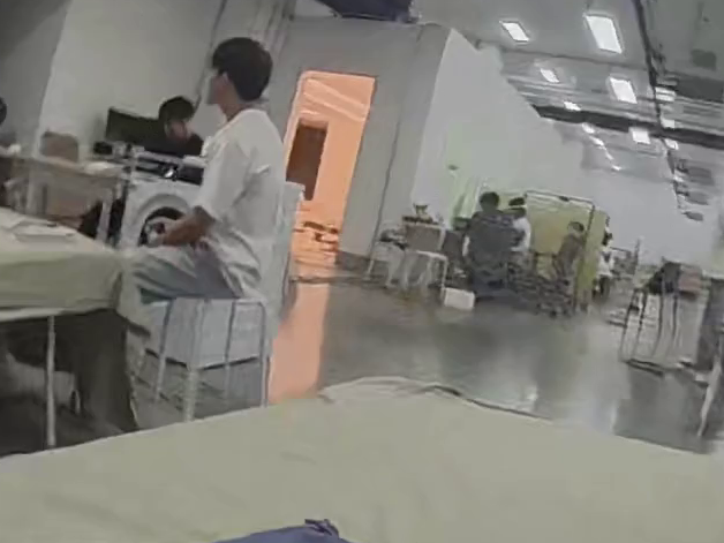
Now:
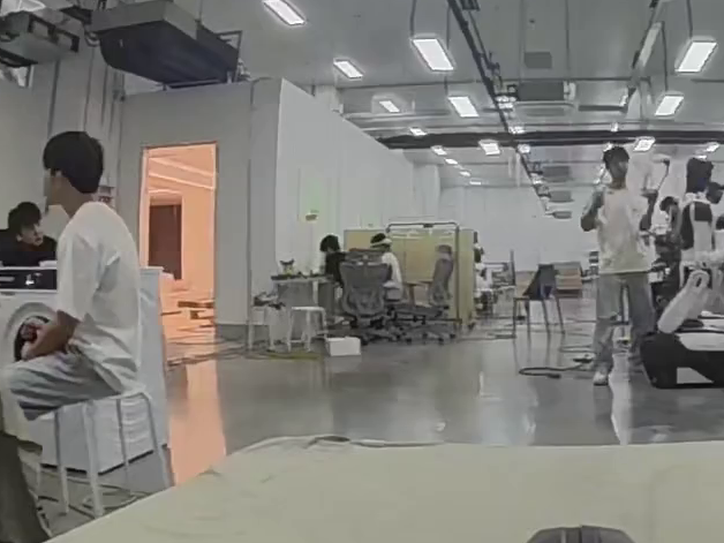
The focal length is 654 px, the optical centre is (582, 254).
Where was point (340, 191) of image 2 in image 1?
[486, 149]
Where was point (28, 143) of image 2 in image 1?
[192, 42]
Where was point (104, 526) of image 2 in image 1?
[207, 428]
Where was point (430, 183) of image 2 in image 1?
[573, 159]
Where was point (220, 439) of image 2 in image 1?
[317, 362]
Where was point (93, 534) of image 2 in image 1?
[196, 434]
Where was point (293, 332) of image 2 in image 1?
[411, 274]
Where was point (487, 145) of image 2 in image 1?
[637, 133]
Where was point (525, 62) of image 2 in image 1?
[691, 59]
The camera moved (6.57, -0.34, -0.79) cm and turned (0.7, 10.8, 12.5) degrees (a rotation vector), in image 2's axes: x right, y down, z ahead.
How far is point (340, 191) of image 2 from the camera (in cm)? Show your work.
In image 1: (486, 149)
Lens distortion: too large to triangulate
Depth ≈ 803.9 cm
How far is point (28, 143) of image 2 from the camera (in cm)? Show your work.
In image 1: (192, 42)
Lens distortion: too large to triangulate
Depth ≈ 581.9 cm
